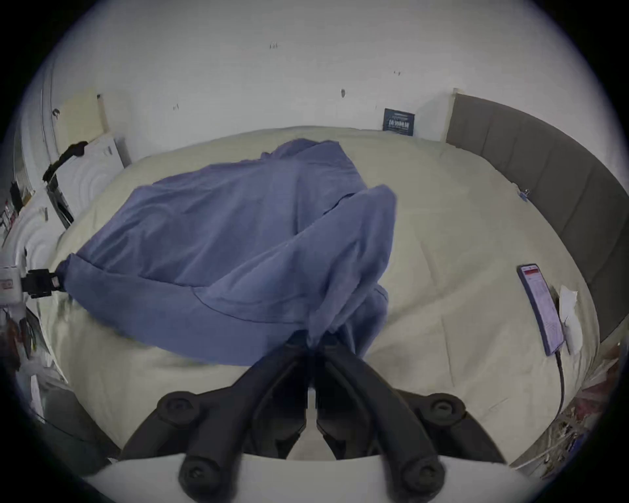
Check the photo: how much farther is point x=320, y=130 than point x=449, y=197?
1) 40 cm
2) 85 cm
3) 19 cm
1
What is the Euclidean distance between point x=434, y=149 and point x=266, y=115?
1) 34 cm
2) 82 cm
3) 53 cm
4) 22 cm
2
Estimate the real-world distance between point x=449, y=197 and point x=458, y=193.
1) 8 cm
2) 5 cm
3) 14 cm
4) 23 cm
2
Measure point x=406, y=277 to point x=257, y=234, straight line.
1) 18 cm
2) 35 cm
1
